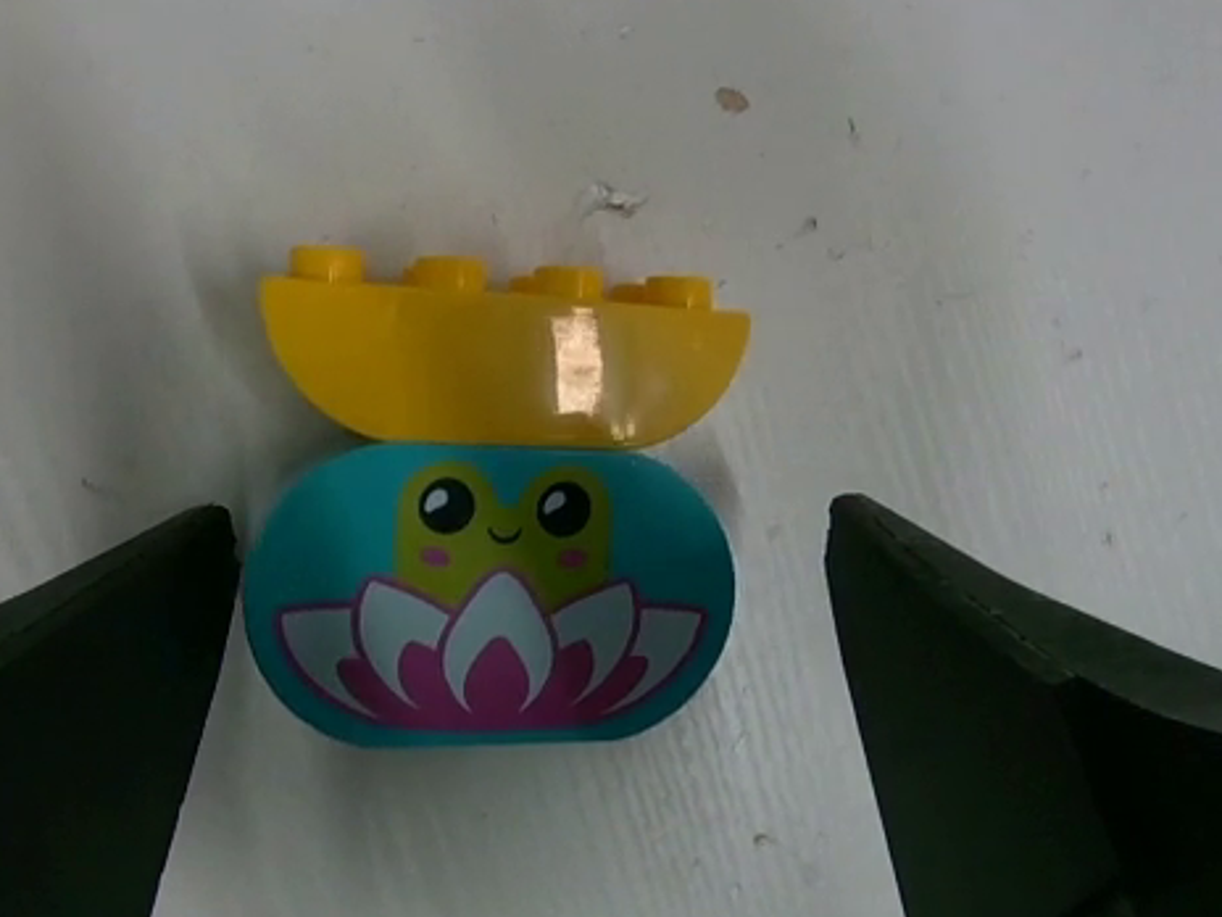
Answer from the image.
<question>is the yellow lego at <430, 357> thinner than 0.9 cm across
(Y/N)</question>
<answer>N</answer>
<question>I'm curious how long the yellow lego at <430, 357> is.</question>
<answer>6.0 cm</answer>
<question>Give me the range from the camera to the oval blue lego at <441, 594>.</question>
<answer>13.0 cm</answer>
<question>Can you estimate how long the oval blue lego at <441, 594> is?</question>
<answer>6.3 cm</answer>
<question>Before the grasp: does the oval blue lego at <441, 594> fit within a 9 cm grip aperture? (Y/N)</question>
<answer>Y</answer>
